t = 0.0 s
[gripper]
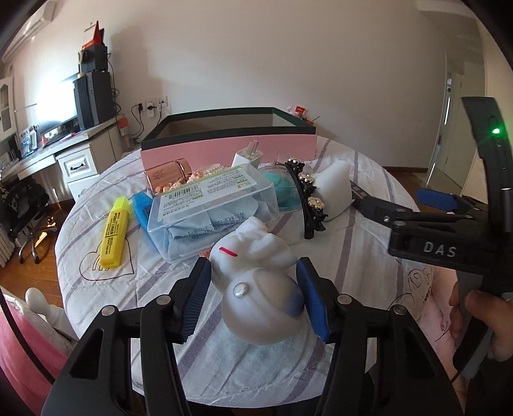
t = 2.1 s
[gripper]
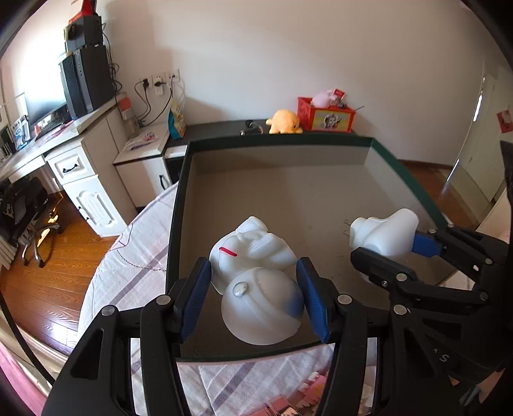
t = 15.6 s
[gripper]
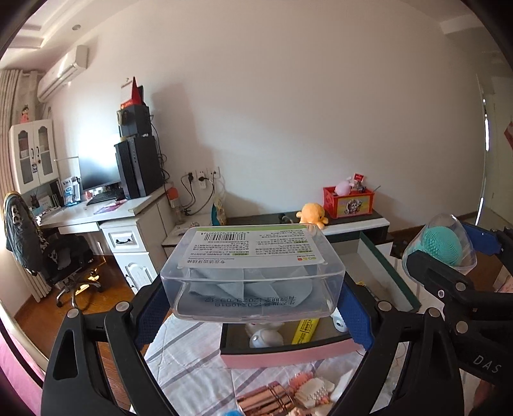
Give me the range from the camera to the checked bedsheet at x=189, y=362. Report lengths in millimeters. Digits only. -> 209
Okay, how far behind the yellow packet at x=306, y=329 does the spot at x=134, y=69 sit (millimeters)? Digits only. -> 813
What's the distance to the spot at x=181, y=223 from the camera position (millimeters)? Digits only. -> 1326
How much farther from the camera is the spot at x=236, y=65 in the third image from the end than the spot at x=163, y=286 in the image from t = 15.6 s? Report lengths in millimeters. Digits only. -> 1053
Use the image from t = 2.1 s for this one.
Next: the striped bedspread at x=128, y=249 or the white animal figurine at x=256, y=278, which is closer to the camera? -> white animal figurine
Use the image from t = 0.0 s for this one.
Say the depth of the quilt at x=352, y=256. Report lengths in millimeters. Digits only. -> 152
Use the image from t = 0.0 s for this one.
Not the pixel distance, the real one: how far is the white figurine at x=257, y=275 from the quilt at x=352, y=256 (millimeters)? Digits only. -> 106
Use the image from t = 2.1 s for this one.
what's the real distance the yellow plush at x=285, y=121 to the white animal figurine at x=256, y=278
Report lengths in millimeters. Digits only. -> 1007
